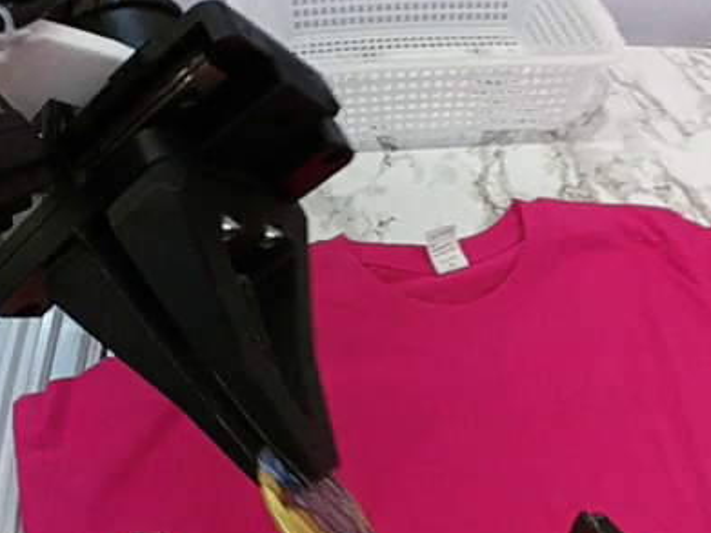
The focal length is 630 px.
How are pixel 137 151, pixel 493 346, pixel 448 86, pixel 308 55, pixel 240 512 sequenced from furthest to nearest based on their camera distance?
pixel 308 55 → pixel 448 86 → pixel 493 346 → pixel 240 512 → pixel 137 151

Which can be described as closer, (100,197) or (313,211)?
(100,197)

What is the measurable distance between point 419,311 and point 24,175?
37.1cm

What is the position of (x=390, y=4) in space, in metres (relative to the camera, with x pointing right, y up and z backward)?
(0.040, 0.297, -0.670)

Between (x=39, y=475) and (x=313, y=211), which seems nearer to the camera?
(x=39, y=475)

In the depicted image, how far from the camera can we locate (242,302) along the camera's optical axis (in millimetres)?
138

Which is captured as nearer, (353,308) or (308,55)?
(353,308)

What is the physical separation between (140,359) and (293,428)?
39 millimetres

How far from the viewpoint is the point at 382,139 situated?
56.9 cm

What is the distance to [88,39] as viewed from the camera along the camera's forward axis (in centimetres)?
12.4

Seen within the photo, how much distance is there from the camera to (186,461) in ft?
1.27

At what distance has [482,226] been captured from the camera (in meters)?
0.51

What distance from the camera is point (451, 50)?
664mm

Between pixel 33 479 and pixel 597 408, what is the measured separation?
391 millimetres

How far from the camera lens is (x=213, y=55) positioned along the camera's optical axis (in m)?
0.13

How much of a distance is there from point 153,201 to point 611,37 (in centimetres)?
48.7

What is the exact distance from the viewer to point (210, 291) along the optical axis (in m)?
0.13

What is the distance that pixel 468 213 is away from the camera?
0.52 meters

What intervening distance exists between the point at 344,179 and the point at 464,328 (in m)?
0.18

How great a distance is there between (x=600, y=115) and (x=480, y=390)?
1.102 ft

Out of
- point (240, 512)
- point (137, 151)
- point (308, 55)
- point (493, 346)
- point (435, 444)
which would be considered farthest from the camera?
point (308, 55)

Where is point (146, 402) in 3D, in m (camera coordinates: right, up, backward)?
(-0.144, -0.095, -0.411)

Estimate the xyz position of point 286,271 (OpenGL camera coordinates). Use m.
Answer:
(-0.019, -0.001, -0.169)
